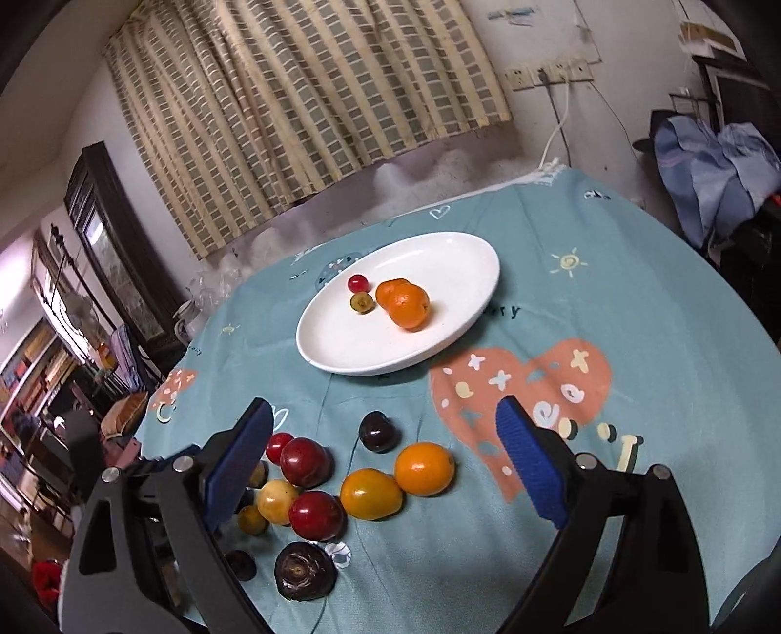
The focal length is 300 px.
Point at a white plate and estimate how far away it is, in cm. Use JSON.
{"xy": [457, 267], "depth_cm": 36.6}
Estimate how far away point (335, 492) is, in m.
0.204
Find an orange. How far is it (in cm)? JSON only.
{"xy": [424, 469], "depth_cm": 16.8}
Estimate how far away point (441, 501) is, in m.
0.168
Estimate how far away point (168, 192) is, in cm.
104.1
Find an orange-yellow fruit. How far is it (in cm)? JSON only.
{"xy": [383, 291], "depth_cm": 34.1}
